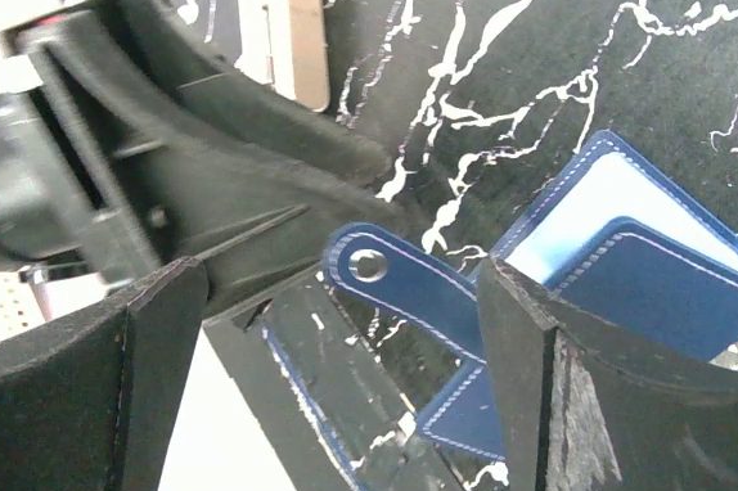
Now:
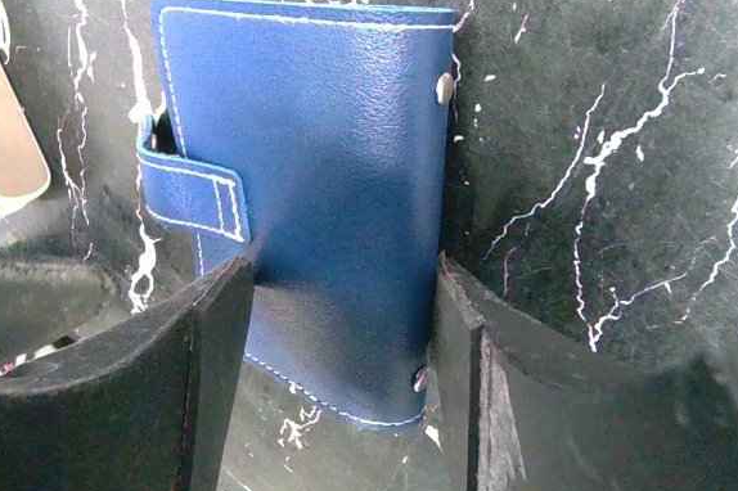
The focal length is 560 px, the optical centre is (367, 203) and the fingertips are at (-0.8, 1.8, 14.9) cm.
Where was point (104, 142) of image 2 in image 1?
[393, 86]
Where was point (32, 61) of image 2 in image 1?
[353, 10]
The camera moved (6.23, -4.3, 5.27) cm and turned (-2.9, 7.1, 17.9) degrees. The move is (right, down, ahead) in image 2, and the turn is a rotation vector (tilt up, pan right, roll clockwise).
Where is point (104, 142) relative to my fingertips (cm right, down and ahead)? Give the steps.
In image 1: (393, 86)
Lens distortion: small
With the camera's turn undone = (393, 86) rotated by (2.9, -7.1, -17.9) degrees = (282, 64)
Disparity in x = 282 − 104 = 178 px
Pixels from centre = 282 − 367 = -85 px
Depth = (focal length × move right − pixels from centre × move ahead) ÷ disparity = (560 × 6.23 − (-85) × 5.27) ÷ 178 = (3488.8 − (-447.95)) ÷ 178 = 3936.75 ÷ 178 = 22.1 cm
Right of the camera ≈ -10.5 cm
Down from the camera ≈ -2.5 cm
Offset = (right, down, depth) − fingertips = (-10.5, -2.5, 22.1) − (-0.8, 1.8, 14.9) = (-9.7, -4.3, 7.2) cm
Would closing now pinch that exact spot? no
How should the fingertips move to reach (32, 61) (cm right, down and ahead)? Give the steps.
In image 1: (353, 10)
Lens distortion: small
With the camera's turn undone = (353, 10) rotated by (2.9, -7.1, -17.9) degrees = (217, 0)
Disparity in x = 217 − 32 = 185 px
Pixels from centre = 217 − 367 = -150 px
Depth = (focal length × move right − pixels from centre × move ahead) ÷ disparity = (560 × 6.23 − (-150) × 5.27) ÷ 185 = (3488.8 − (-790.5)) ÷ 185 = 4279.3 ÷ 185 = 23.1 cm
Right of the camera ≈ -14.0 cm
Down from the camera ≈ -6.0 cm
Offset = (right, down, depth) − fingertips = (-14.0, -6.0, 23.1) − (-0.8, 1.8, 14.9) = (-13.2, -7.8, 8.2) cm
Would closing now pinch that exact spot? no
